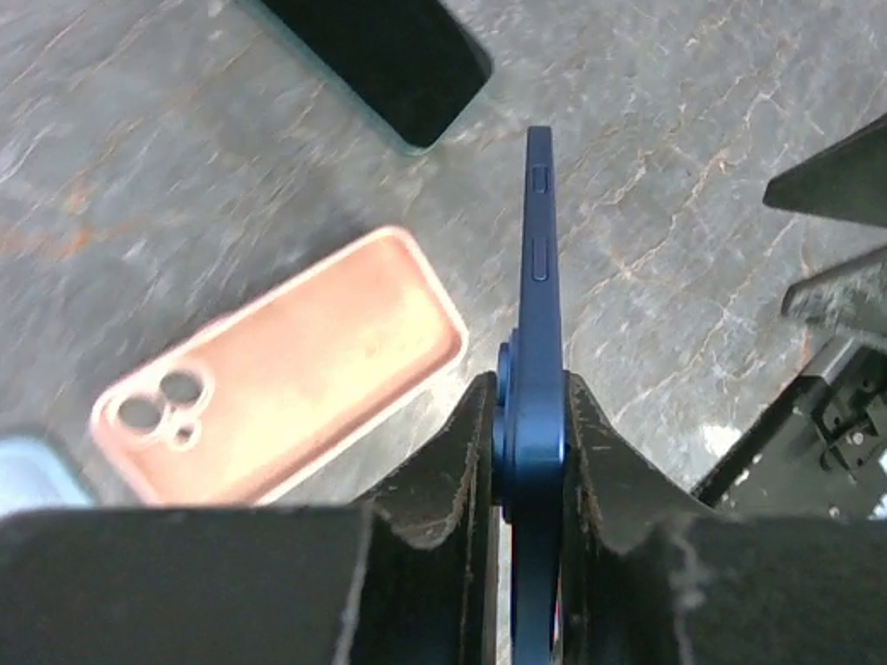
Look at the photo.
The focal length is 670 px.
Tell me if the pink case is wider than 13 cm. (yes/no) no
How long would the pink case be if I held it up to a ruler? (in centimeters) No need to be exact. 16
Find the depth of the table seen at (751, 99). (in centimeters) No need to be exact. 44
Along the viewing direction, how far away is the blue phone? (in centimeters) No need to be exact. 14
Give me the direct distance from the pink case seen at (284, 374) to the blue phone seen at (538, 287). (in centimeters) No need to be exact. 20
